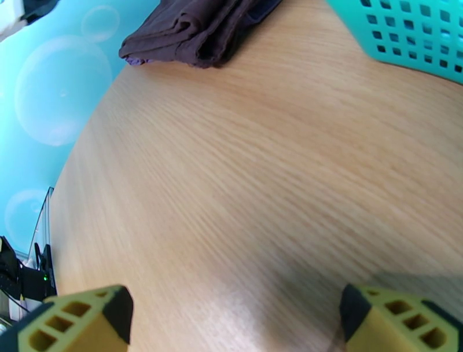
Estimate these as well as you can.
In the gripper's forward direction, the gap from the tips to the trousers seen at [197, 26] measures 18 centimetres.
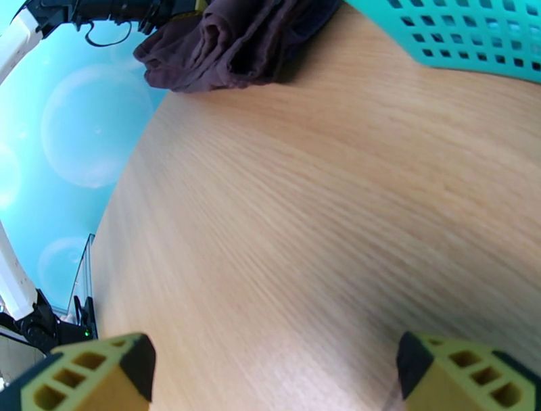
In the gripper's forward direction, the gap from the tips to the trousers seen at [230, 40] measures 20 centimetres.
